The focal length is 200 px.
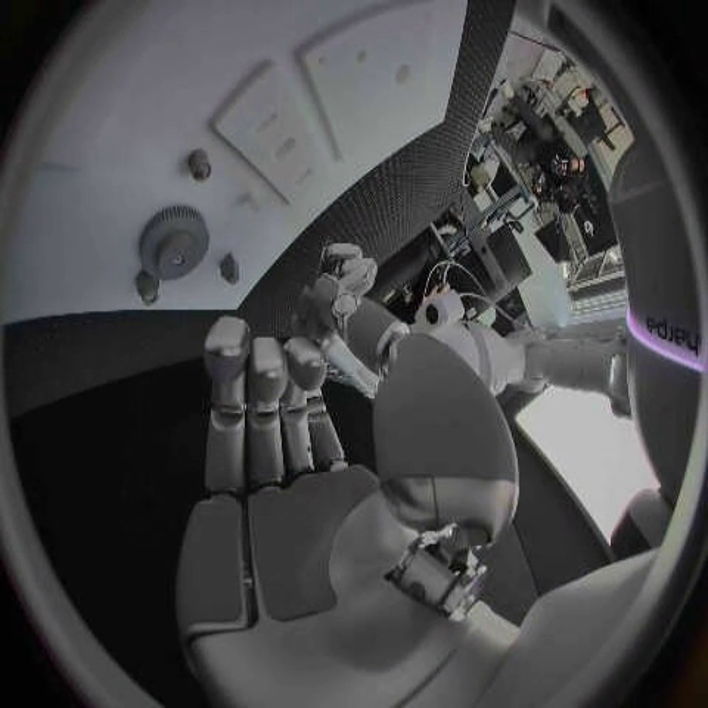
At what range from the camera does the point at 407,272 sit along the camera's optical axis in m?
1.36

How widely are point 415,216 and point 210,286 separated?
463mm

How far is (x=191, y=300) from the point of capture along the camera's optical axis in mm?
194

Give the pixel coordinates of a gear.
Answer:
(176, 245)

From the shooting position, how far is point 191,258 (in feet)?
0.43

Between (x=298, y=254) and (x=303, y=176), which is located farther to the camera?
(x=298, y=254)

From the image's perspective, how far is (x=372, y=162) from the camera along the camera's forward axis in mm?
203

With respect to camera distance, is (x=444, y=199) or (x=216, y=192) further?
(x=444, y=199)

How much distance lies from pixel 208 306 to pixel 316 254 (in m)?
0.19

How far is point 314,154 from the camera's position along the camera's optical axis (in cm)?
14.5

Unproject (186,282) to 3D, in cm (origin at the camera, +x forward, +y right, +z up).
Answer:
(16.8, -17.4, 6.2)

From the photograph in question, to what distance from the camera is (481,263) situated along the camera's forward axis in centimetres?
99.7

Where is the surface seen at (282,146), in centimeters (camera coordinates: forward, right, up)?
(11.9, -5.2, 13.1)

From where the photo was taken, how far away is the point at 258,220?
0.587 ft

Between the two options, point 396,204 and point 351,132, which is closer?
point 351,132

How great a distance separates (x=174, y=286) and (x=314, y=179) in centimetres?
17.3

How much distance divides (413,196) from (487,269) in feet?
3.09

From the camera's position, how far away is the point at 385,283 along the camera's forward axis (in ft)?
4.50
